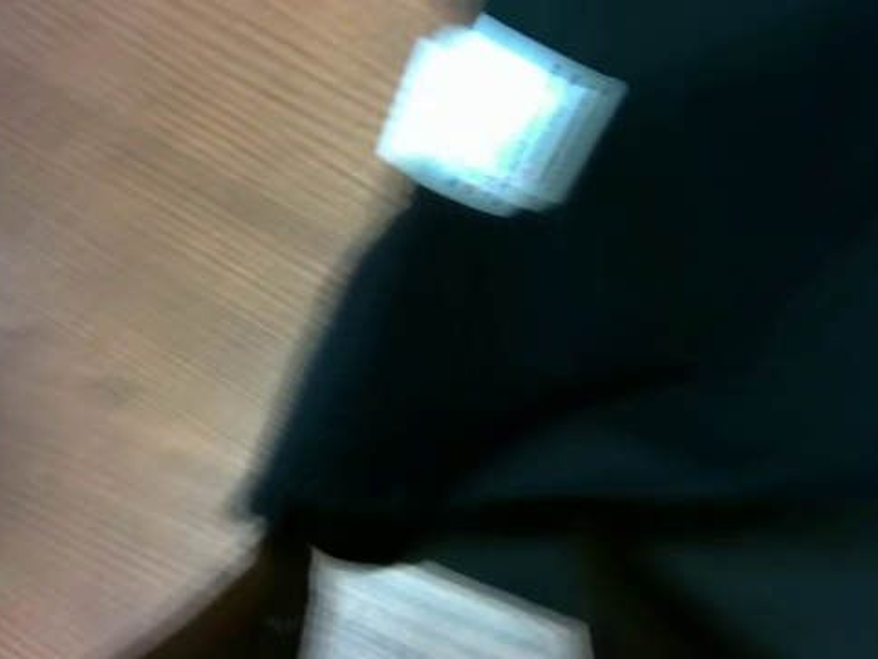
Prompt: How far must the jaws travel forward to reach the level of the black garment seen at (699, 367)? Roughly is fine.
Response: 83 millimeters

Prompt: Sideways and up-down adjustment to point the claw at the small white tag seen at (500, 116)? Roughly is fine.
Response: right 15 millimeters, then up 56 millimeters

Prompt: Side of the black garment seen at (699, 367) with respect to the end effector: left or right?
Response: right

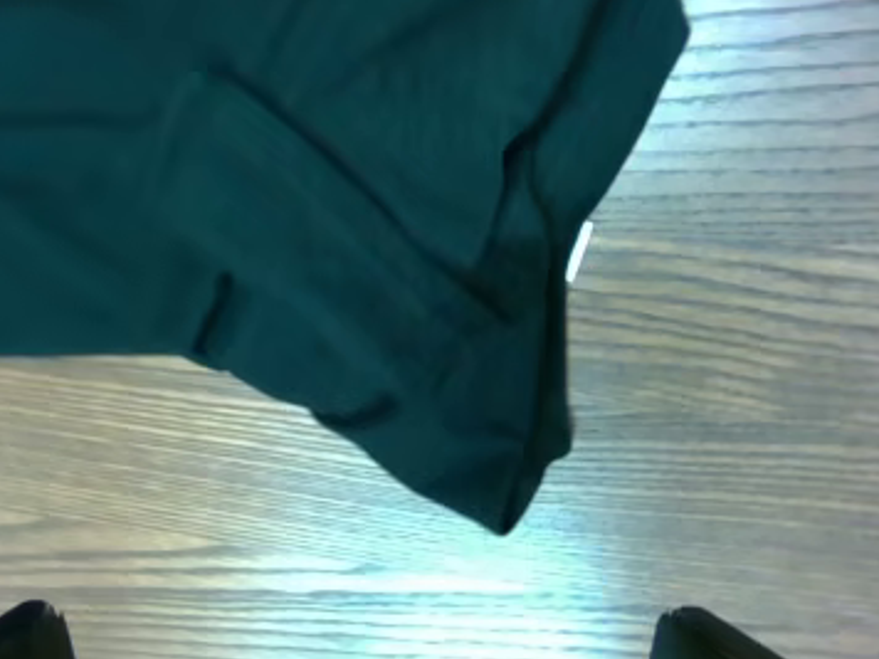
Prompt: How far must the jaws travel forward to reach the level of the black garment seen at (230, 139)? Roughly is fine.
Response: 269 millimeters

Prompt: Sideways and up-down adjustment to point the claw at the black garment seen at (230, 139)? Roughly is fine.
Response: left 55 millimeters, then up 14 millimeters

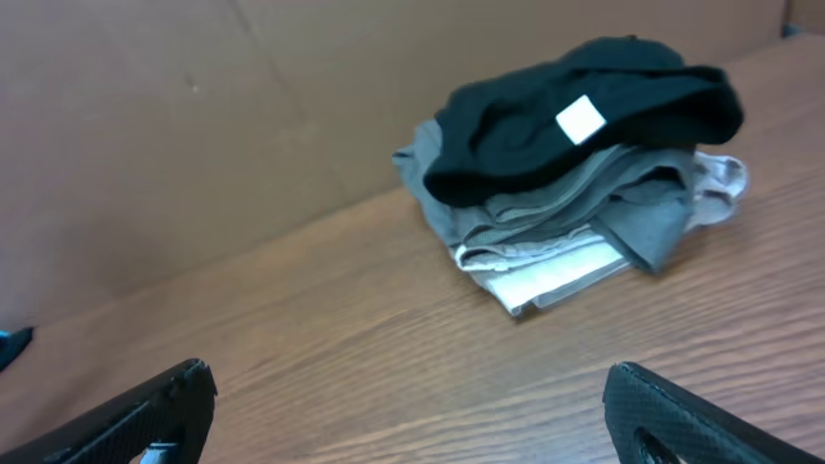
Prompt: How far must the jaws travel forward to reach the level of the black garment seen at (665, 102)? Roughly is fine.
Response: 228 millimeters

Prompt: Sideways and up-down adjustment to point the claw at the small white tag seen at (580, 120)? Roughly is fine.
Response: right 130 millimeters, then up 15 millimeters

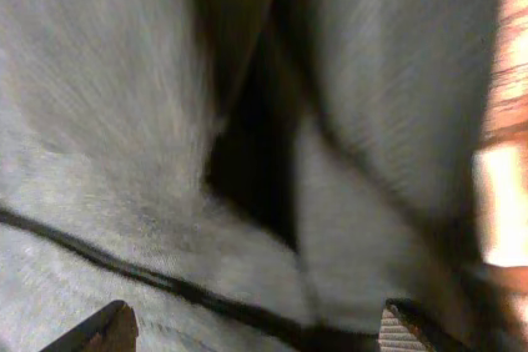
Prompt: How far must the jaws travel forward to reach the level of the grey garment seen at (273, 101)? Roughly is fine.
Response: 29 millimeters

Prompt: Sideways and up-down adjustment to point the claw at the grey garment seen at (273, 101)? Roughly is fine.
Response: right 4 millimeters, then up 46 millimeters

